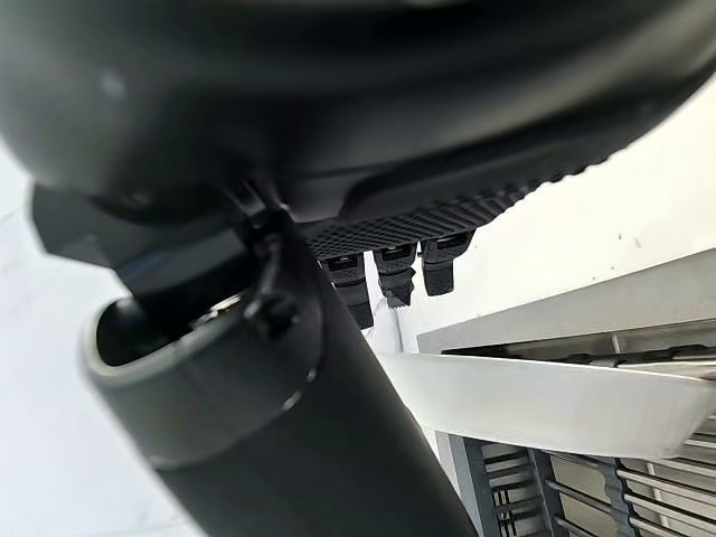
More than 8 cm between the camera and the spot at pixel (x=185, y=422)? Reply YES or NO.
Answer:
NO
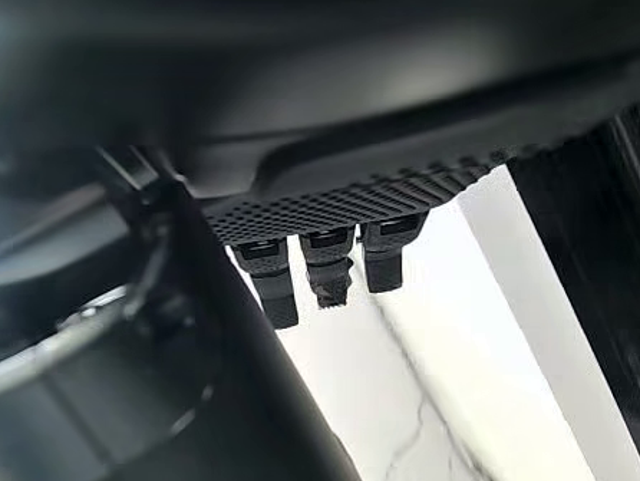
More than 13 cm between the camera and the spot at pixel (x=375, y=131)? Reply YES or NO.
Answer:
NO
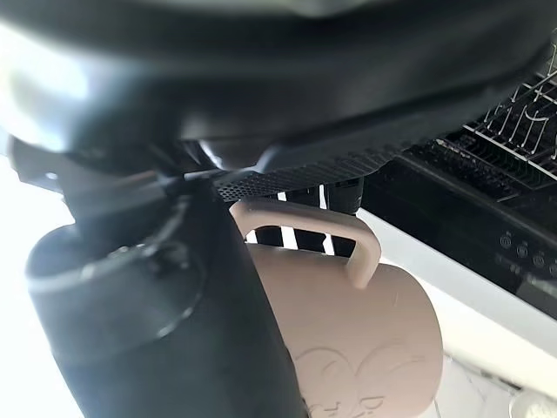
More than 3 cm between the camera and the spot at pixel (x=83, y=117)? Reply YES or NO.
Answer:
YES
